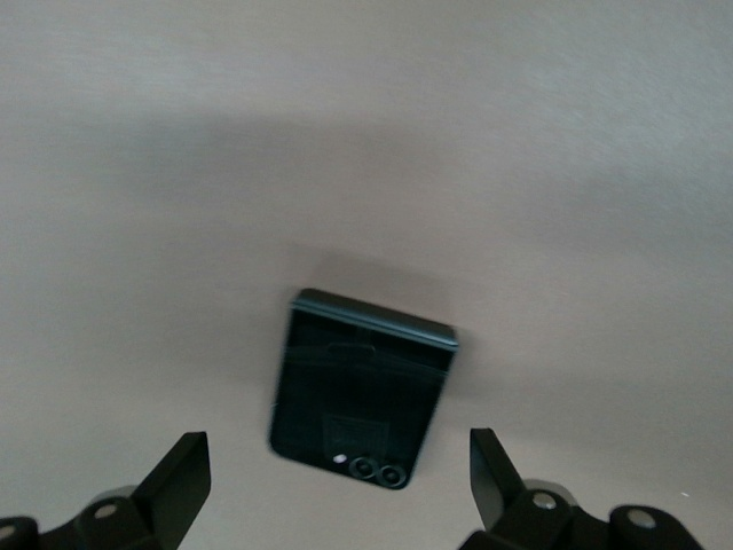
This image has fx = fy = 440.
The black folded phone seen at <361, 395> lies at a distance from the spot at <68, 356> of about 15.3 centimeters.
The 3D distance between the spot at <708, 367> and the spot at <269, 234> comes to 19.1 centimeters.
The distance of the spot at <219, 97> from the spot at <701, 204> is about 18.8 centimeters.
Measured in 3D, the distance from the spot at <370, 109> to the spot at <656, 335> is 14.7 centimeters.
